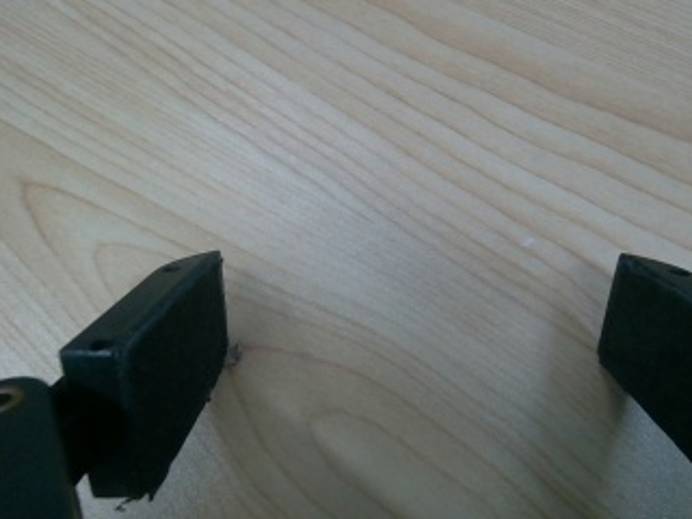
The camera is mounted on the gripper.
[request] Under 0.06 m from the camera, the spot at (135, 163)?
a) No b) Yes
[reply] a
[request] what depth is the spot at (208, 128) at
a) 0.133 m b) 0.083 m
[reply] a
[request] Depth reading at the spot at (267, 483)?
a) 0.190 m b) 0.044 m c) 0.091 m
[reply] c
